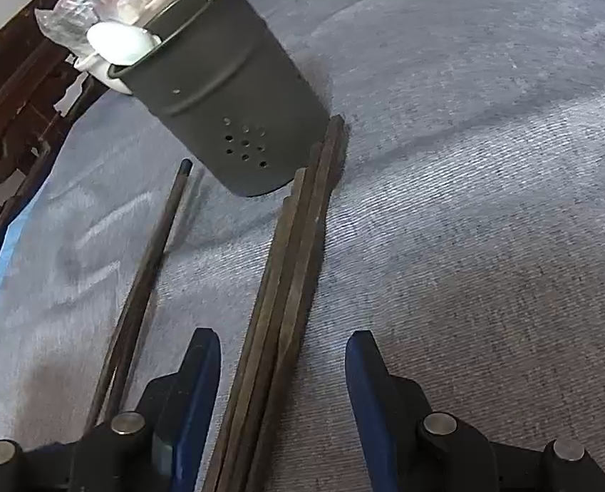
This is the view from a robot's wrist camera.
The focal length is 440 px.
How far is it from the surface at (283, 366) over to the surface at (583, 428)? A rough figure will do.
In the real scene, the surface at (283, 366) and the surface at (583, 428) are separated by 4 inches, point to point.

Is the camera more than 20 inches away from the surface at (73, 418)? Yes or no?
No

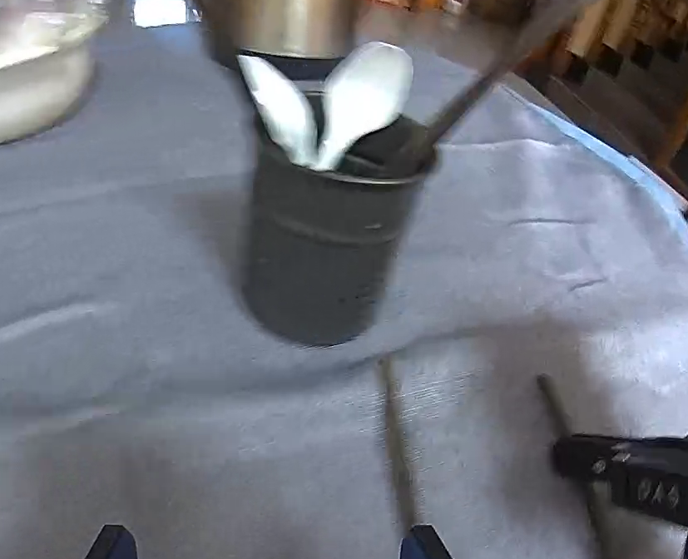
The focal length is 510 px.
How far is it from the surface at (570, 397) over to the surface at (653, 326)? A rough figure will do.
In the real scene, the surface at (570, 397) and the surface at (653, 326) are separated by 5 inches, point to point.

Is the camera more than 25 inches away from the surface at (653, 326)? Yes or no?
No

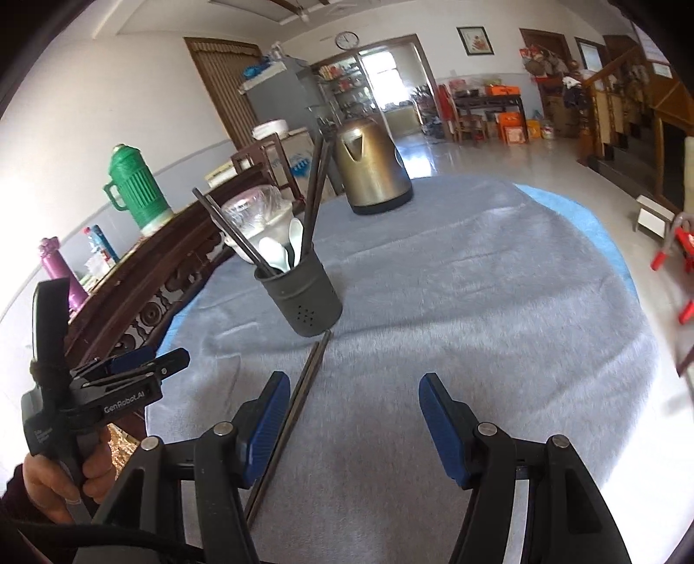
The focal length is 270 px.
How far is it from the surface at (499, 174) over to the surface at (299, 103)? A rough figure will do.
In the real scene, the surface at (499, 174) and the surface at (299, 103) are separated by 86 inches, point to point.

Is the camera more than 11 inches away from the surface at (304, 525)? Yes or no?
No

